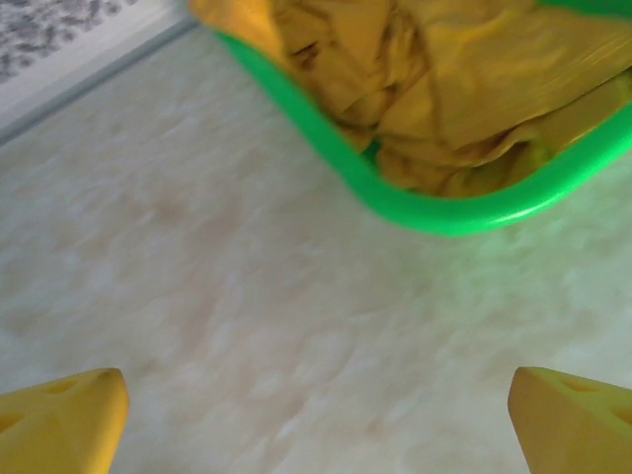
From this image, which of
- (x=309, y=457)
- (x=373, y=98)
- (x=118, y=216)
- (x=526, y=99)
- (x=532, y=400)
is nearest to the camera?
(x=532, y=400)

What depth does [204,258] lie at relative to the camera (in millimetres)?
309

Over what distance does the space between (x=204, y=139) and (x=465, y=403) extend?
0.302 metres

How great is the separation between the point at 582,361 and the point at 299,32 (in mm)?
288

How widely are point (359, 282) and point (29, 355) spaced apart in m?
0.281

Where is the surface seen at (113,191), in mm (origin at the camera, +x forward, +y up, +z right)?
(370, 48, -195)

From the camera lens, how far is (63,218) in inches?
14.73

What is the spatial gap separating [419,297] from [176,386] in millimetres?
178

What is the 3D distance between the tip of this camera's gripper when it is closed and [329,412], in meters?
0.159

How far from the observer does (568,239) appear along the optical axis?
0.780 feet

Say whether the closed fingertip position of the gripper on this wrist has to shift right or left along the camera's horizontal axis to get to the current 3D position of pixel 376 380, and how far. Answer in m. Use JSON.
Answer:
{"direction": "right", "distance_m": 0.036}

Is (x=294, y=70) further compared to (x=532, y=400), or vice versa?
(x=294, y=70)

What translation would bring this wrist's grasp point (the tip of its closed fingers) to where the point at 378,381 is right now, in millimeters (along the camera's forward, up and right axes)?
(143, -50, 37)

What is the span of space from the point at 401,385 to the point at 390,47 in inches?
9.36

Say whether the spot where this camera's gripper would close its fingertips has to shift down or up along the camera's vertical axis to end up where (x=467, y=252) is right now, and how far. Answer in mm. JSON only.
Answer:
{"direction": "up", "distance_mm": 28}

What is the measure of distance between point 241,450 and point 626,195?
0.288 m

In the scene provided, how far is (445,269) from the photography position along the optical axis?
9.92 inches

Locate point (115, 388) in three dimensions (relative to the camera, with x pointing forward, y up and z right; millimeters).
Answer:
(88, -34, -46)

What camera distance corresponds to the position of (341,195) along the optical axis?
297mm

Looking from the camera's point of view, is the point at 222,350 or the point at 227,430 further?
the point at 222,350

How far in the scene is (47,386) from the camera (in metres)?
0.080

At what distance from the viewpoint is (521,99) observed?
255 millimetres

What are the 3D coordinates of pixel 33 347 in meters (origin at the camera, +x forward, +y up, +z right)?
(0.322, -0.089, -0.237)

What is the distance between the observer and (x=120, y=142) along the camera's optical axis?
397 mm

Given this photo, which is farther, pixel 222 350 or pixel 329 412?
pixel 222 350

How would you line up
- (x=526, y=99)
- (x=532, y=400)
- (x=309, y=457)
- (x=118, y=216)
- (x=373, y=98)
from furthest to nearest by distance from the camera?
(x=118, y=216), (x=373, y=98), (x=526, y=99), (x=309, y=457), (x=532, y=400)

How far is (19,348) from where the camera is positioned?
32.5 centimetres
